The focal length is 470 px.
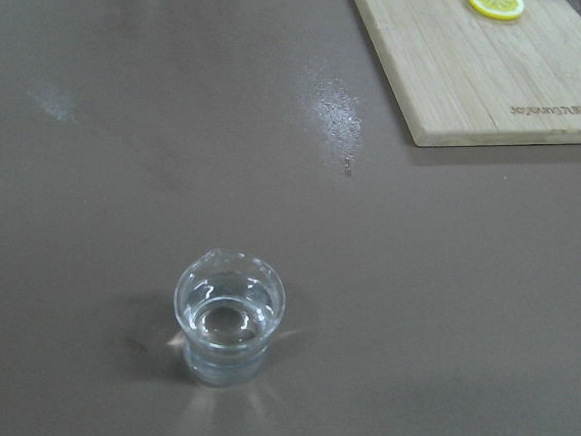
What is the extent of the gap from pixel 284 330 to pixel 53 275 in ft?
0.456

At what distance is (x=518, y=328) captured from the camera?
0.961 feet

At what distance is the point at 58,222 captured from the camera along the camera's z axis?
0.295 meters

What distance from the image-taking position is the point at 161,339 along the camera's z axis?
0.259 meters

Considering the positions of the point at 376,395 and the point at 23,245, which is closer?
the point at 376,395

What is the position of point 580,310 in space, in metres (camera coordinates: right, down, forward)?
(0.187, 0.060, 0.307)

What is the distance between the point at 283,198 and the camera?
13.02 inches

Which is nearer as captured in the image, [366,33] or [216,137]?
[216,137]

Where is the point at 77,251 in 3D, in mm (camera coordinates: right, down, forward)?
(-130, 21, 285)

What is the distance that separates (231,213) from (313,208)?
57 mm

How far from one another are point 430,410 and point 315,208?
145 mm

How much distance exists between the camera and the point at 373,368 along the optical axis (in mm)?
266

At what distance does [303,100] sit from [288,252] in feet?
0.501

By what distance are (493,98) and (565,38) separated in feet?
0.490

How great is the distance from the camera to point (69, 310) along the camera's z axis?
0.859 ft

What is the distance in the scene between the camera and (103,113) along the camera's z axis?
357 millimetres

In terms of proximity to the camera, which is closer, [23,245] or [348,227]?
[23,245]

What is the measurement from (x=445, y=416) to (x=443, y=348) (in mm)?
39

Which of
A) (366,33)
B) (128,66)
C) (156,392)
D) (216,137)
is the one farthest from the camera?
(366,33)

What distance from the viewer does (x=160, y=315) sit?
0.268 metres

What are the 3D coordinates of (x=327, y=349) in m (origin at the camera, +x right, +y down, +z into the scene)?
(0.021, 0.075, 0.268)

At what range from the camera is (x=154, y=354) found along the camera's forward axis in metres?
0.253

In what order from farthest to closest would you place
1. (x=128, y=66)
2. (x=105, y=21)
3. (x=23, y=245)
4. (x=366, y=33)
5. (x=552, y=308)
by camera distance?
(x=366, y=33)
(x=105, y=21)
(x=128, y=66)
(x=552, y=308)
(x=23, y=245)
